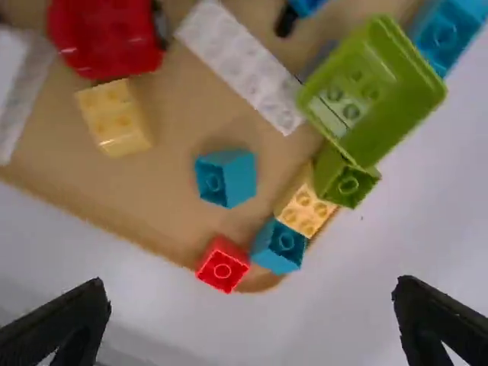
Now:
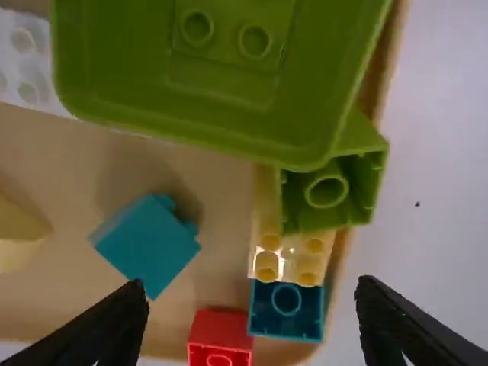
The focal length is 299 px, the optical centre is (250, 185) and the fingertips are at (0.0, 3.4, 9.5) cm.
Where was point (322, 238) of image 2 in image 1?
[328, 210]
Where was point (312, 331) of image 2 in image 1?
[295, 262]
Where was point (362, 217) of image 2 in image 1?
[351, 206]
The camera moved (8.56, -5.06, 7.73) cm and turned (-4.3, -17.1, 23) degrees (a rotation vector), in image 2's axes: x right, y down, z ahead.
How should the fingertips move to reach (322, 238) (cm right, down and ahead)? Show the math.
In image 1: (328, 210)
Lens distortion: small
Corrected for the turn = (328, 210) rotated by (4.3, 17.1, -23) degrees = (432, 133)
Shift in x = 432 − 322 = 110 px
Pixels from centre = 432 − 250 = 182 px
Depth = (focal length × move right − pixels from centre × move ahead) ÷ shift = (299 × 8.56 − 182 × 7.73) ÷ 110 = (2559.44 − 1406.86) ÷ 110 = 1152.58 ÷ 110 = 10.5 cm
Right of the camera = (x − centre x) × depth ÷ focal length = (322 − 250) × 10.5 ÷ 299 = 2.5 cm
Down from the camera = (y − centre y) × depth ÷ focal length = (238 − 185) × 10.5 ÷ 299 = 1.9 cm
From the fingertips = (right, down, depth) − fingertips = (2.5, 1.9, 10.5) − (0.0, 3.4, 9.5) = (2.5, -1.5, 1.0) cm
Is that point where the fingertips would close? no
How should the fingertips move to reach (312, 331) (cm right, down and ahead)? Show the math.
In image 1: (295, 262)
Lens distortion: small
Corrected for the turn = (295, 262) rotated by (4.3, 17.1, -23) degrees = (416, 201)
Shift in y = 201 − 331 = -130 px
Pixels from centre = 201 − 185 = 16 px
Depth = (focal length × move down − pixels from centre × move ahead) ÷ shift = (299 × (-5.06) − 16 × 7.73) ÷ (-130) = (-1512.94 − 123.68) ÷ (-130) = -1636.62 ÷ (-130) = 12.6 cm
Right of the camera = (x − centre x) × depth ÷ focal length = (312 − 250) × 12.6 ÷ 299 = 2.6 cm
Down from the camera = (y − centre y) × depth ÷ focal length = (331 − 185) × 12.6 ÷ 299 = 6.2 cm
From the fingertips = (right, down, depth) − fingertips = (2.6, 6.2, 12.6) − (0.0, 3.4, 9.5) = (2.6, 2.8, 3.1) cm
Is that point where the fingertips would close? no
